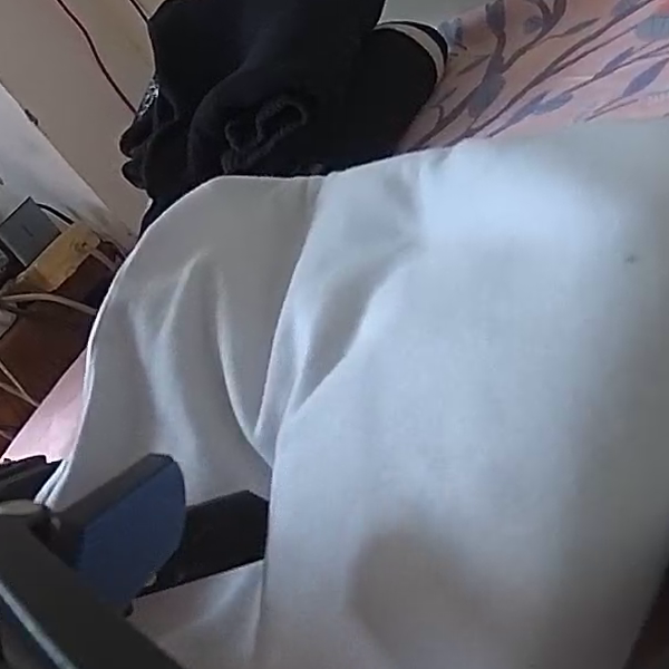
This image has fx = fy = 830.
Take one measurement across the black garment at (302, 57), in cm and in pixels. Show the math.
Physical size ~ 18.8 cm
Endpoints: (146, 99), (420, 26)
Size in pixels = sqrt((420 - 146)**2 + (99 - 26)**2) = 284 px
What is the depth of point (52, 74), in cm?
75.4
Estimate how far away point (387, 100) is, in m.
0.486
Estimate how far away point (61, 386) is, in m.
0.557
